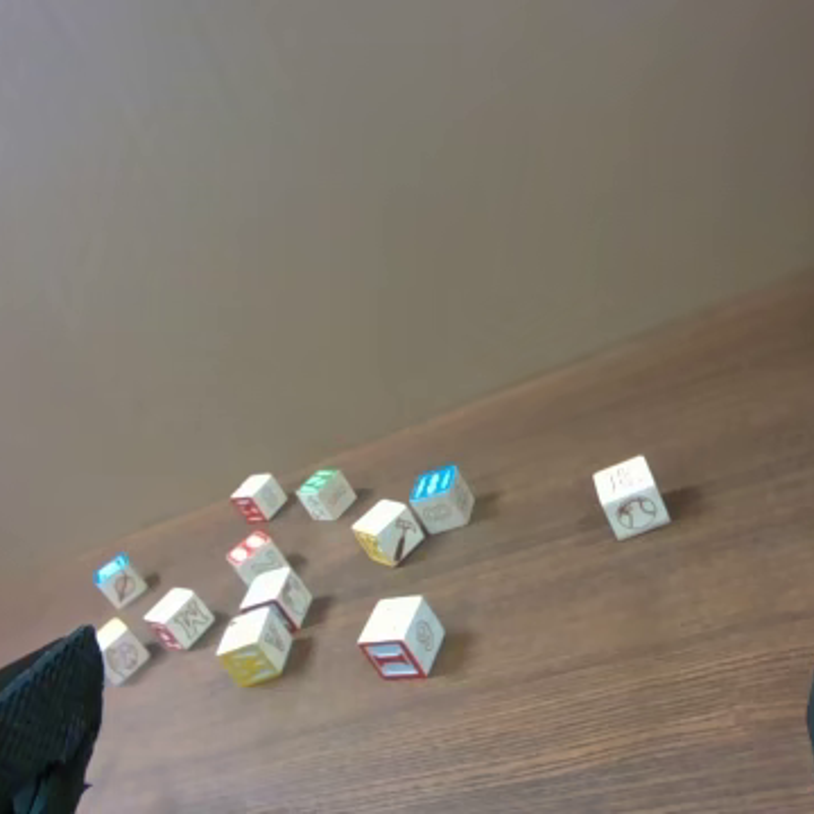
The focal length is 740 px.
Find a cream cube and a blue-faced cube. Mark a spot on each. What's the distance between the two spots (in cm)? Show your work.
Cream cube: pixel (401, 643), depth ~ 36.5 cm
Blue-faced cube: pixel (442, 496), depth ~ 47.3 cm
Offset across the image ~ 6.3 cm
Depth offset = 47.3 - 36.5 = 10.8 cm
Total distance = sqrt(offset across the image**2 + depth offset**2) = sqrt(6.3**2 + 10.8**2) = 12.5 cm
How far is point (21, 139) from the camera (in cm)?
59.2
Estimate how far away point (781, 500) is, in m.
0.366
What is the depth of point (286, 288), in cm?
62.7
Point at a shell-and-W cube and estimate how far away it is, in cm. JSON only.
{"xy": [324, 494], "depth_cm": 56.9}
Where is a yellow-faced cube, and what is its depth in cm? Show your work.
Position in the image: (254, 645)
Edges: (219, 659), (290, 635)
Span in pixels = sqrt((290 - 219)**2 + (659 - 635)**2) = 75 px
Real span ~ 4.2 cm
Depth = focal length * real span / span in pixels = 740 * 4.2 / 75 = 41.4 cm
